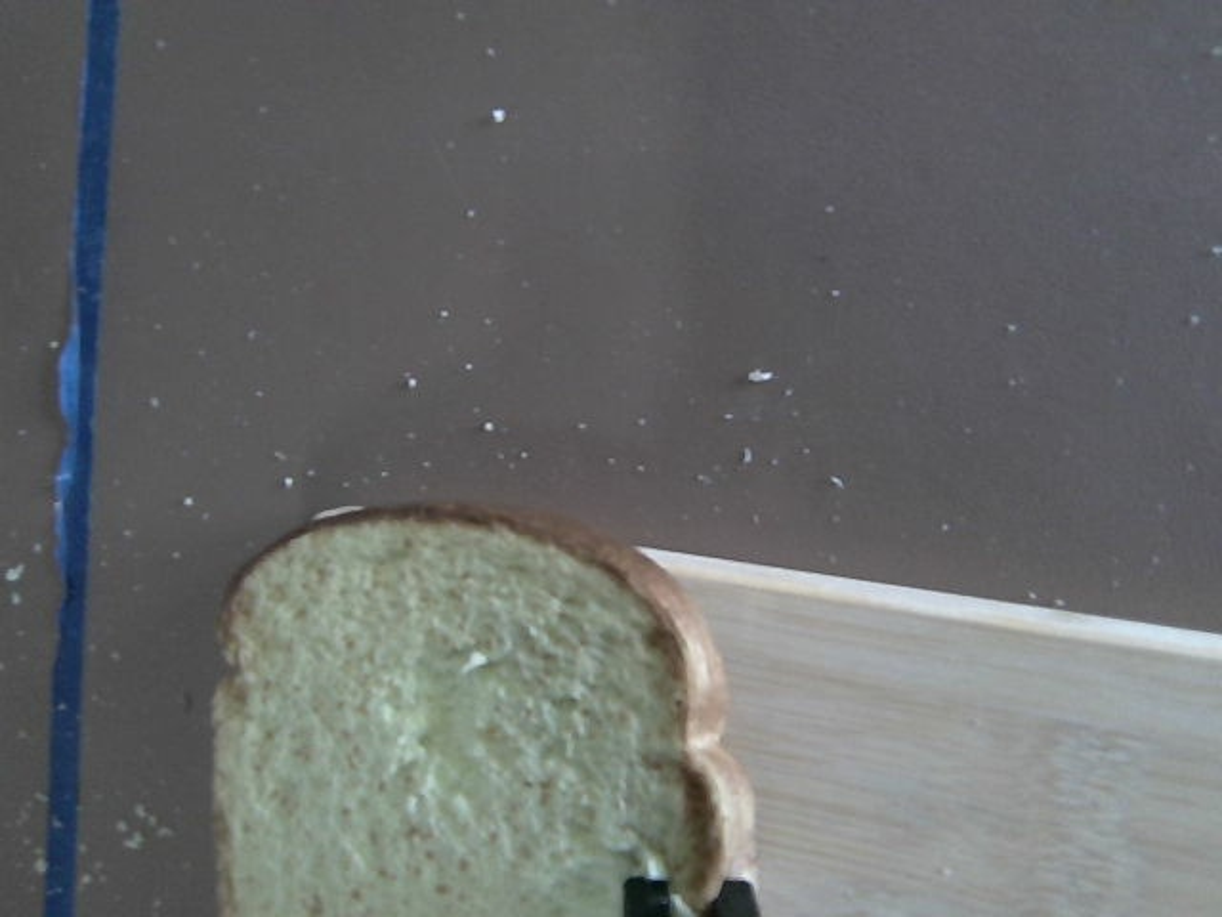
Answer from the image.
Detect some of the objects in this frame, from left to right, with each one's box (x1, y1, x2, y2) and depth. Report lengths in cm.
blue tape strip: [44, 0, 120, 917], 23.0 cm
wooden cutting board: [649, 550, 1222, 917], 17.1 cm

